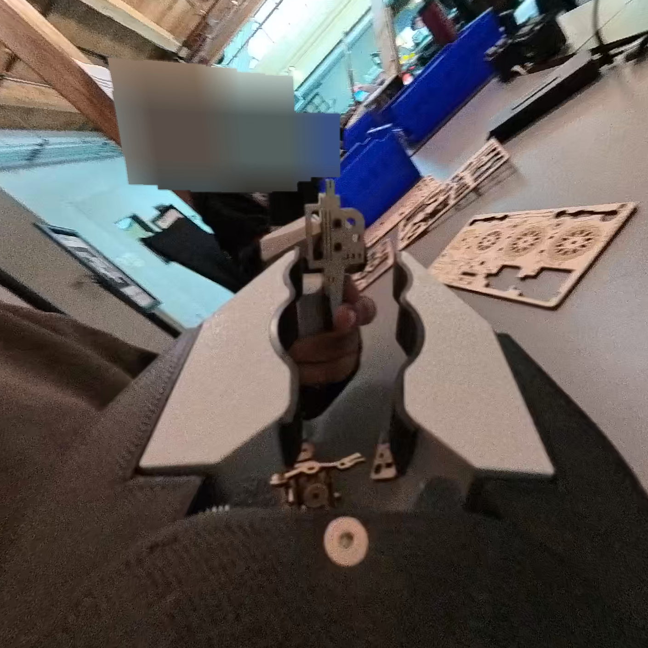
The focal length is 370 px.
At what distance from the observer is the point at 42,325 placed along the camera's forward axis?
38.0 cm

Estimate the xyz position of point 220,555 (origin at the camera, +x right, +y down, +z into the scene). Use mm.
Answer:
(-13, 29, 53)

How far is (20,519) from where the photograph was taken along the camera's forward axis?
0.767 feet

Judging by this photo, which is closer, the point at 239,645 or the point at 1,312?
the point at 239,645

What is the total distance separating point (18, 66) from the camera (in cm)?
359.3

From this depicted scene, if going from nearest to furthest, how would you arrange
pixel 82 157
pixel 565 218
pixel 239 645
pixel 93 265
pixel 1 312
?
pixel 239 645
pixel 565 218
pixel 1 312
pixel 93 265
pixel 82 157

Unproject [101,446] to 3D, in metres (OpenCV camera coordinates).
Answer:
(-0.039, 0.021, 0.072)

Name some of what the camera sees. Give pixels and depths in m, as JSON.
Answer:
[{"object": "grey table", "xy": [624, 394], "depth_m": 0.162}, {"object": "punched-out wooden sheet", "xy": [533, 255], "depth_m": 0.261}]

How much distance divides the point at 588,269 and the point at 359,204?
0.47 meters

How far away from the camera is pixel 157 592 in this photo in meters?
0.05

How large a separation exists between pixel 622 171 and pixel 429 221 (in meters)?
0.22

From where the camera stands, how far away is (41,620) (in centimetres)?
5.3

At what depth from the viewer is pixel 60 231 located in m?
0.96

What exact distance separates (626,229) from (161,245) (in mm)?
1297

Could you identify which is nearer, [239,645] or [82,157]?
[239,645]

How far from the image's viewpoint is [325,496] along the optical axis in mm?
216

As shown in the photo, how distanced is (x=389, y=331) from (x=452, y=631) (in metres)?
0.32

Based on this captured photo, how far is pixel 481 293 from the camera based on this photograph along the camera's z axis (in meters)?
0.28
